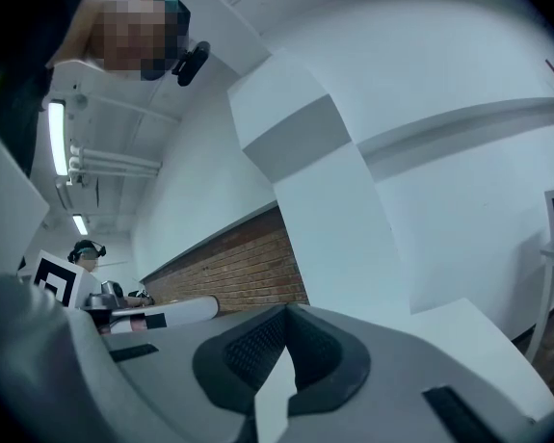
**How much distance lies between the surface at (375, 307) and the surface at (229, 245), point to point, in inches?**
40.4 inches.

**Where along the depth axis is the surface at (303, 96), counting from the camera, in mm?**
443 millimeters.

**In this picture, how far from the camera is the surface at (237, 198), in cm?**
88.6 centimeters.

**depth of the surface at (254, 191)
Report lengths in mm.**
816 millimeters.

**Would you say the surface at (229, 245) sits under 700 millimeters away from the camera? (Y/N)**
N.

